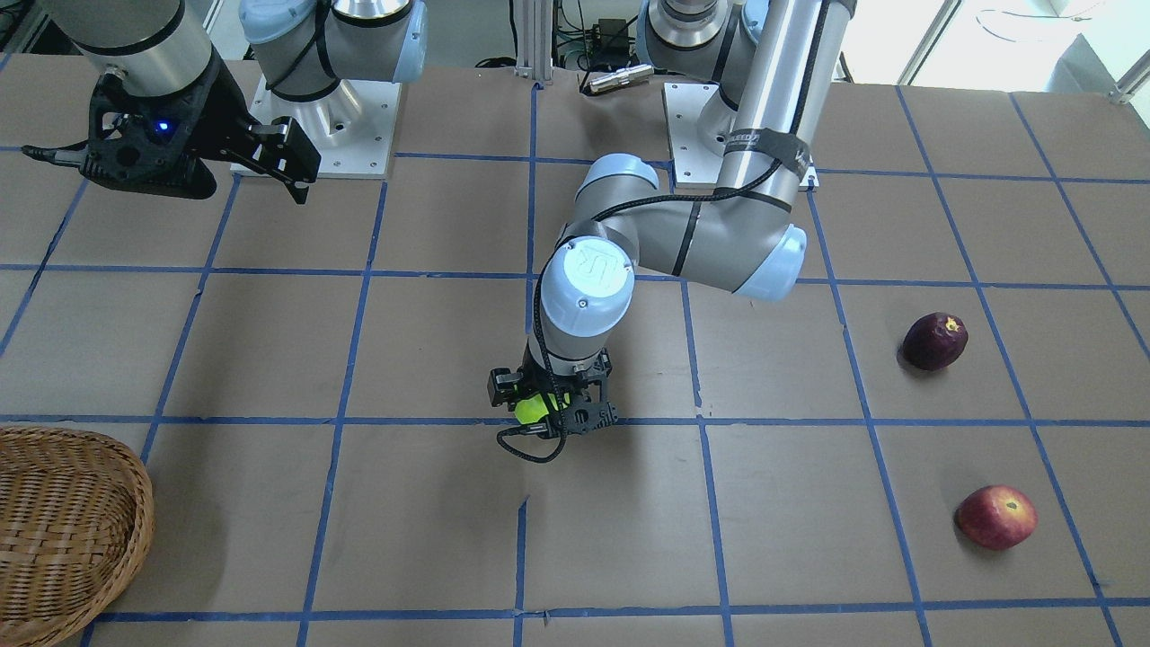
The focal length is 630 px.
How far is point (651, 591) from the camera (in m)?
0.752
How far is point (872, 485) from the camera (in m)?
0.829
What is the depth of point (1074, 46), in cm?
247.2
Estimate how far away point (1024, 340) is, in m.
0.953
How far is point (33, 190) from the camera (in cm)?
100.4
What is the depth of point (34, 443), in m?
0.742
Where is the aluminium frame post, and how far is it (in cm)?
(534, 17), 108.2 cm
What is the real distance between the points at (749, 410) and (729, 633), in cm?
28.9
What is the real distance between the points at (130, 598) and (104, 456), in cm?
16.7
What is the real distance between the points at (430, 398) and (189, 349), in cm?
35.4
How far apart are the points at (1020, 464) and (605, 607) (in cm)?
60.3
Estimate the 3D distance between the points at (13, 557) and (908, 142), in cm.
146.4
